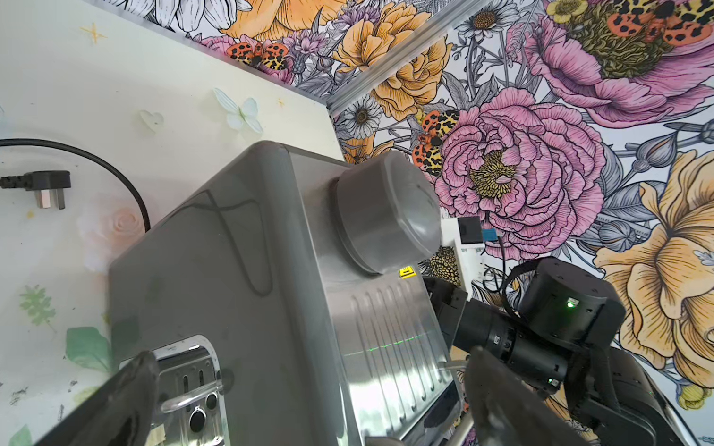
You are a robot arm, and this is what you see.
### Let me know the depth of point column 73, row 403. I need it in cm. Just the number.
27.0

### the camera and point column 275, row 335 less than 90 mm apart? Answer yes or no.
No

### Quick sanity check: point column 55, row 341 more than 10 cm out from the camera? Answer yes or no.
Yes

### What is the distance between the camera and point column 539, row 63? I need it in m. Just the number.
0.703

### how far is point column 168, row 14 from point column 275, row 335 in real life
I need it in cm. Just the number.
59.1

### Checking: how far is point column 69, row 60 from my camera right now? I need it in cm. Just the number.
34.9

